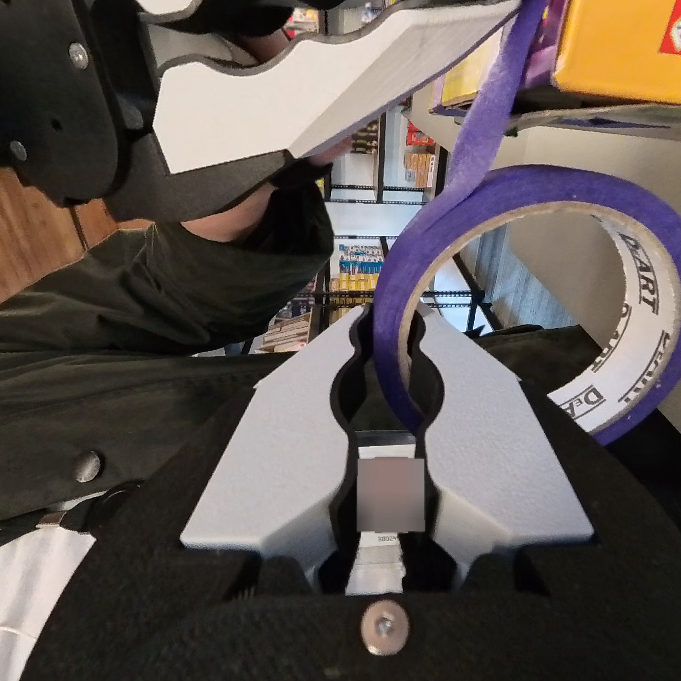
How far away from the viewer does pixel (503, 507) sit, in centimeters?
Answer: 6.5 cm
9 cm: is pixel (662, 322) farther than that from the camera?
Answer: yes
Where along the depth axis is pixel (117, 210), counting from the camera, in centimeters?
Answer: 14.5 cm
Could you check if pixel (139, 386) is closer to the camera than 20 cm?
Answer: no
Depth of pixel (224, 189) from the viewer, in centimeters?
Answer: 12.6 cm
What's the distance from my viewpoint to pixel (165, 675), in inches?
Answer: 1.9 in
